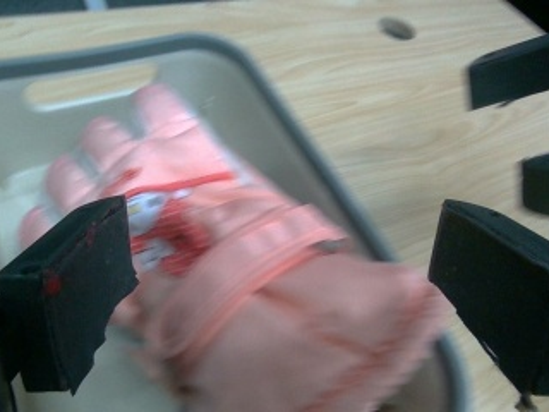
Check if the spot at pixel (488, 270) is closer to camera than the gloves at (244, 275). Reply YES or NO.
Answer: YES
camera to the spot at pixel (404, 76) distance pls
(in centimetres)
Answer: 43.8
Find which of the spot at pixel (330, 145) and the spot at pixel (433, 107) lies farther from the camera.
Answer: spot at pixel (433, 107)
